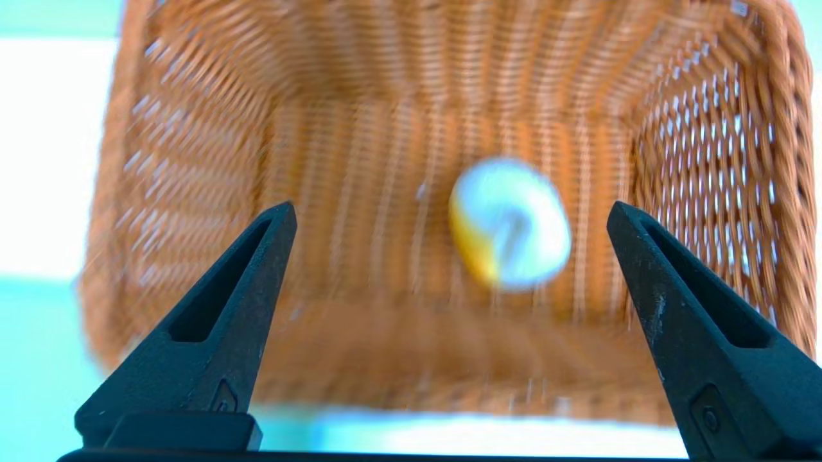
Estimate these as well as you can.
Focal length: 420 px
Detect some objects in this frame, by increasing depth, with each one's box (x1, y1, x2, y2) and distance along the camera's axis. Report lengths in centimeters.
- white and yellow object: [449, 158, 571, 291]; 22.7 cm
- brown wicker basket: [82, 0, 816, 424]; 26.8 cm

